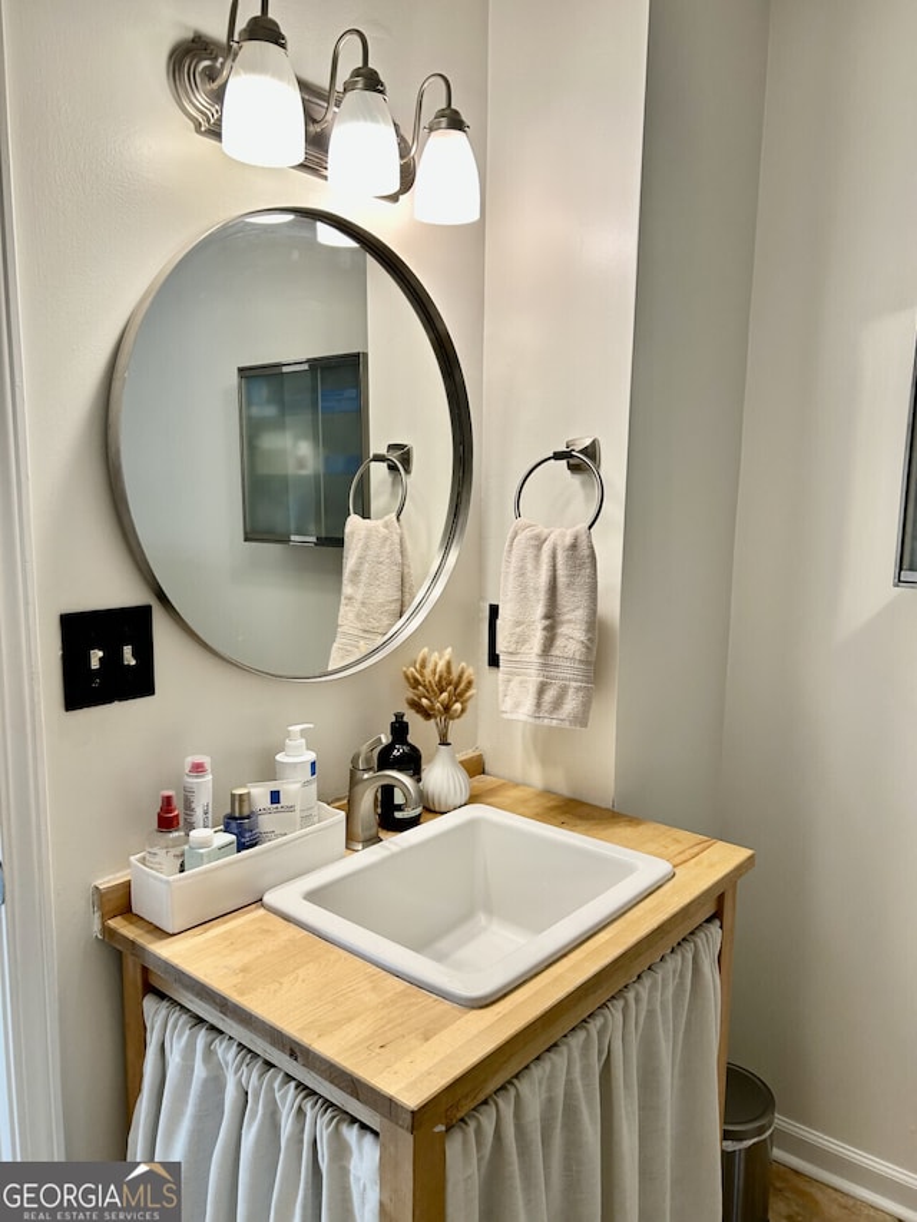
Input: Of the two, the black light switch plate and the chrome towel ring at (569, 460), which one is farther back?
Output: chrome towel ring
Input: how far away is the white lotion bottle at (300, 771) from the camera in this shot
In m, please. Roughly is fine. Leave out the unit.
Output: 1.7
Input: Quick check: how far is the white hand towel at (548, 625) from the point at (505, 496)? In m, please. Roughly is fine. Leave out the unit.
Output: 0.3
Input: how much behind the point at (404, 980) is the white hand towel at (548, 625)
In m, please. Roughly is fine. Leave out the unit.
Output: 0.4
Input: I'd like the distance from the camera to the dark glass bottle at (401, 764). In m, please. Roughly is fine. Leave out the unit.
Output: 1.9
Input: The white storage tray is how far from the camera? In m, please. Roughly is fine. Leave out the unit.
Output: 1.6
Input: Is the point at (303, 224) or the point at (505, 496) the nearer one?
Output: point at (303, 224)
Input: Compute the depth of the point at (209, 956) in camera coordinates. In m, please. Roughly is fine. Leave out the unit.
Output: 1.5
